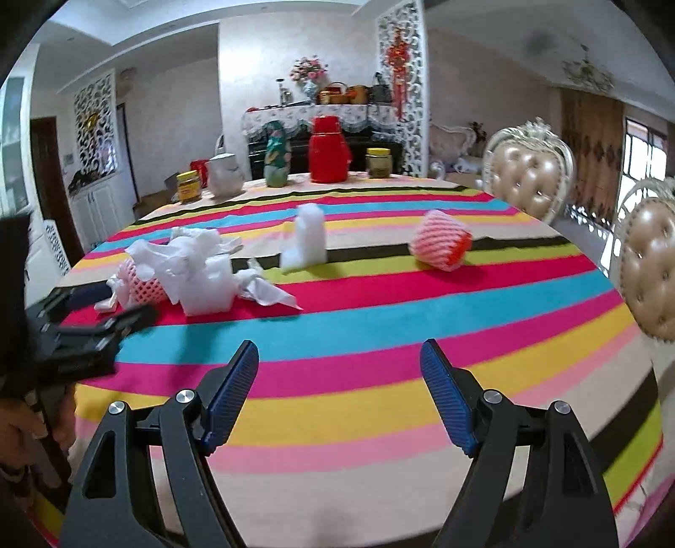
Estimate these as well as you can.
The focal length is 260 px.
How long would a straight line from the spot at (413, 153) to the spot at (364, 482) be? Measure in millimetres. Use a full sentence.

The spot at (413, 153) and the spot at (364, 482) sit about 2652 millimetres from each other.

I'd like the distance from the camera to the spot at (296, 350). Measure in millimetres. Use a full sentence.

From the viewpoint of this photo, the spot at (296, 350) is 244 millimetres away.

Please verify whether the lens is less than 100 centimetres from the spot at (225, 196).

yes

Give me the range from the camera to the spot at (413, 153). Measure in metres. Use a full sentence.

From the lens, the spot at (413, 153) is about 2.291 metres away.

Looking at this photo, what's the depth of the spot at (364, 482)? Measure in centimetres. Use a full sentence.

The spot at (364, 482) appears at a camera distance of 13.5 centimetres.

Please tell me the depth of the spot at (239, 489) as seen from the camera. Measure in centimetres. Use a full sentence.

Relative to the camera, the spot at (239, 489) sits at a depth of 12.6 centimetres.

